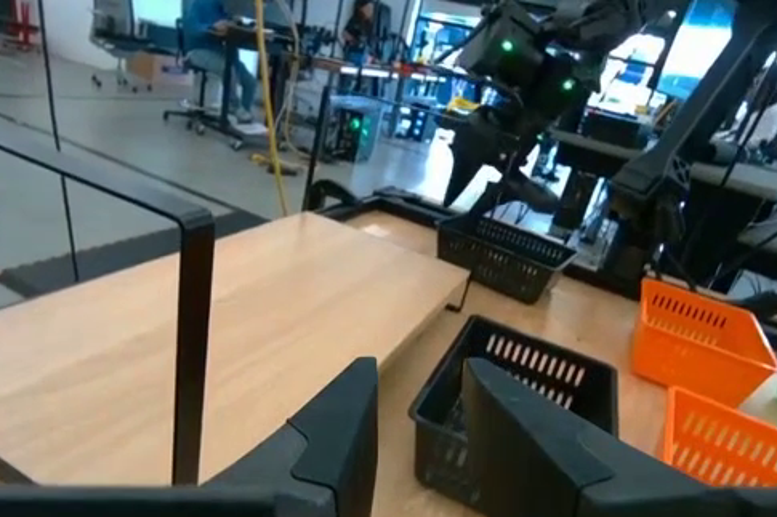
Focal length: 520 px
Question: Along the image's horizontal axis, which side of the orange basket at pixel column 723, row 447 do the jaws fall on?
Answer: left

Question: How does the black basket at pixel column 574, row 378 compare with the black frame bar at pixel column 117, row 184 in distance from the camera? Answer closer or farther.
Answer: farther

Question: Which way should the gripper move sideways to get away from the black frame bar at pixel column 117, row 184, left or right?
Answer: right

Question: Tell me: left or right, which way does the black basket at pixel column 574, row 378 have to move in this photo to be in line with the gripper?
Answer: left

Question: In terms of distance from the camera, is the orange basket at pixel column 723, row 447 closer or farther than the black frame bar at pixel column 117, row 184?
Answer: farther

